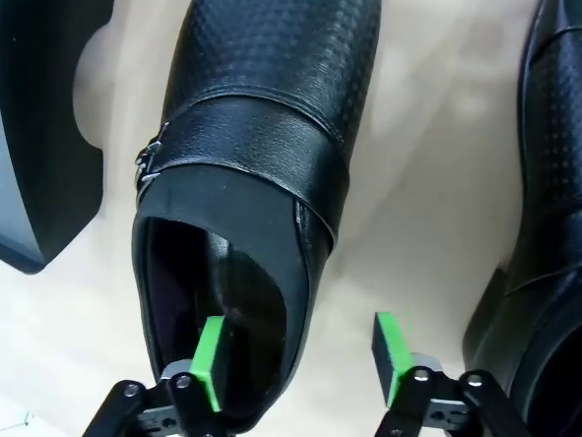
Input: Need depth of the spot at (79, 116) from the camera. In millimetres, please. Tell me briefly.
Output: Approximately 194 mm.
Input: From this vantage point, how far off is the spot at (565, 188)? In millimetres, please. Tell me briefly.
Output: Roughly 108 mm from the viewpoint.
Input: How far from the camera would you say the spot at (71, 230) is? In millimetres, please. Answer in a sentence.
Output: It's about 186 mm away.
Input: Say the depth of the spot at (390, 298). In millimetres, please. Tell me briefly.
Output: About 199 mm.
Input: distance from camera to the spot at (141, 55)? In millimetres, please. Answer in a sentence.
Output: It's about 175 mm away.
